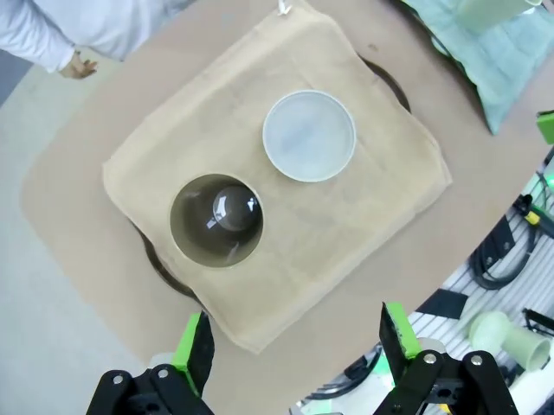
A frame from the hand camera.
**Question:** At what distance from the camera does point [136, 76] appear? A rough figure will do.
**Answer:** 0.41 m

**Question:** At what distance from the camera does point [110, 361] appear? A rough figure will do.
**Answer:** 1.31 m

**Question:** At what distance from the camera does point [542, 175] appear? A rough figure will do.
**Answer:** 0.60 m

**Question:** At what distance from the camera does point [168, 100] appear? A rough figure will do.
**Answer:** 0.41 m

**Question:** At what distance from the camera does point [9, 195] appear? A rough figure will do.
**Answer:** 1.26 m

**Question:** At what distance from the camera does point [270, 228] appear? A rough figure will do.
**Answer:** 0.43 m

